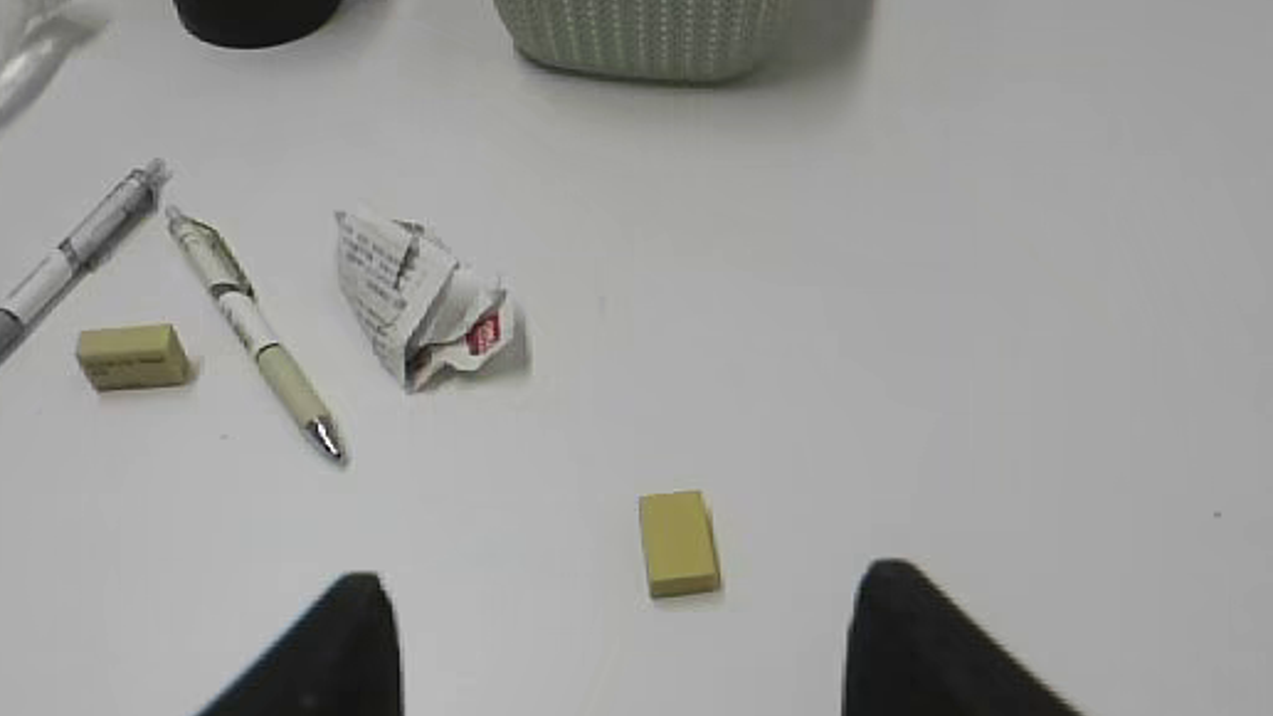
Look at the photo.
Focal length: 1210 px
Side to side, the width of the eraser is about 23mm.
End to end, the eraser spans about 34mm.
The depth of the eraser is 376mm.
